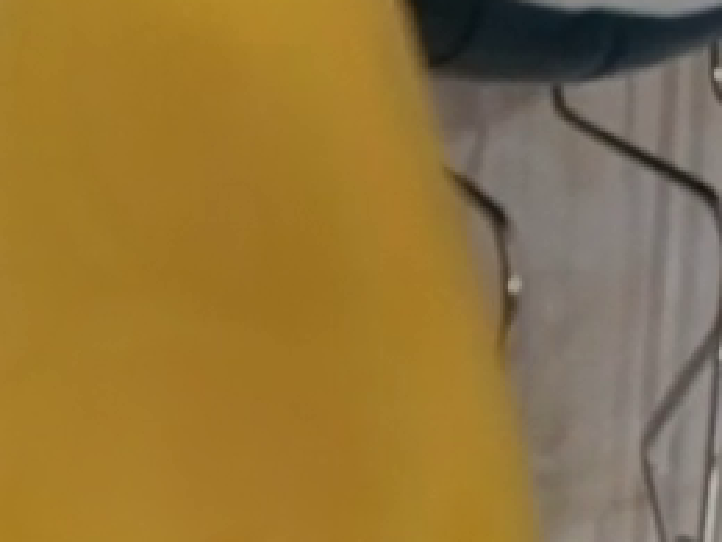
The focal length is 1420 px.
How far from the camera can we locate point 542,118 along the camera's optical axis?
0.264 m

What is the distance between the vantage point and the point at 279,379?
65mm

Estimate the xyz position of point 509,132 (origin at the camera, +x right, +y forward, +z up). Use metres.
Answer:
(0.027, 0.262, 0.026)

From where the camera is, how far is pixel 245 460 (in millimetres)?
64

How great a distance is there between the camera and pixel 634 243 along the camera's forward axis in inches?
11.01

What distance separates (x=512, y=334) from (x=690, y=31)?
10.4cm

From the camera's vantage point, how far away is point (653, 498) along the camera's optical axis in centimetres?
29.5

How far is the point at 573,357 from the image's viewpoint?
0.921 ft

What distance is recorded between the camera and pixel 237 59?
72 mm

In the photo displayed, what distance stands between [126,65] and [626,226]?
8.48 inches

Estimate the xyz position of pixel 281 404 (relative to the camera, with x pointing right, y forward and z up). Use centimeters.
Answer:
(-0.4, 6.5, -0.6)

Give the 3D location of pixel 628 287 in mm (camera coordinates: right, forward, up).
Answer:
(53, 282, -3)

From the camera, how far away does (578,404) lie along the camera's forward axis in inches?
11.18

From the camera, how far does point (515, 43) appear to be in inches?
6.82
